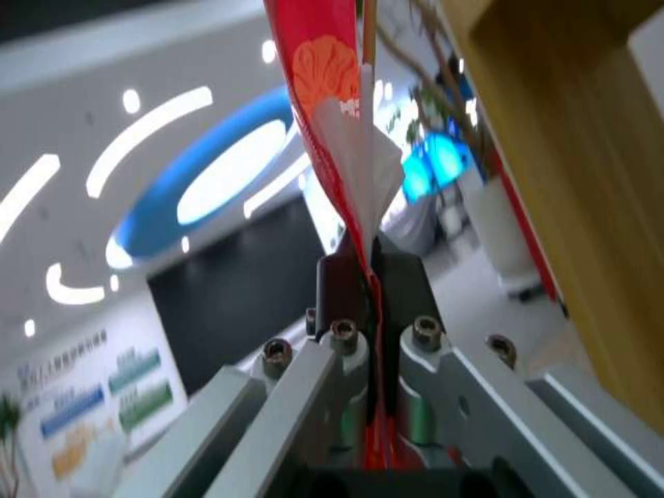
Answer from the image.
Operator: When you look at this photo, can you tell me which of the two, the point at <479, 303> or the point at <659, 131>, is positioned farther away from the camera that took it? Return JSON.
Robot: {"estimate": "point at <479, 303>"}
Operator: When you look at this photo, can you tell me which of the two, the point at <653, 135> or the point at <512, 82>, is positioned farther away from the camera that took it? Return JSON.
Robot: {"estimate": "point at <653, 135>"}
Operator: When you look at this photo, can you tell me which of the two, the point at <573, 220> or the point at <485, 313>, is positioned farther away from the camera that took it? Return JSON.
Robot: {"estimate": "point at <485, 313>"}
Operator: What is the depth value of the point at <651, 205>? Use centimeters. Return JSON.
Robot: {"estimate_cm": 56.5}
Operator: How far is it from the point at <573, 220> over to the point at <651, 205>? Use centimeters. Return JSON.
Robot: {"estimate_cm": 18.5}
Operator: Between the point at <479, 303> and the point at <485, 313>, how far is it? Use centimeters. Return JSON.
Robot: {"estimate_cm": 18.4}
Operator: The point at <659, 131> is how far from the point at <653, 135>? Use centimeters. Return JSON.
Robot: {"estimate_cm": 2.0}
